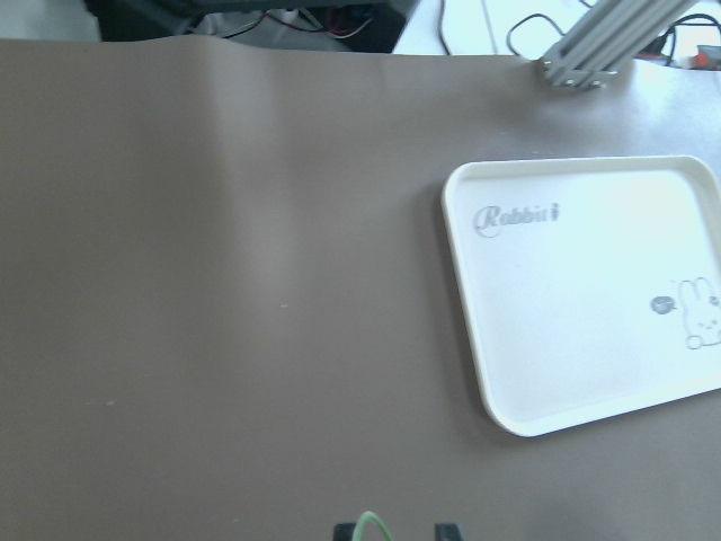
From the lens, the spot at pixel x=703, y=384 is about 45 centimeters away.
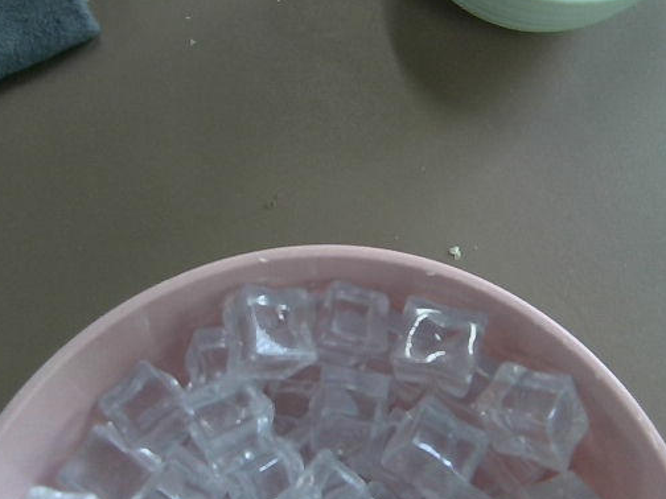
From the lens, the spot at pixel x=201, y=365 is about 20 centimeters away.
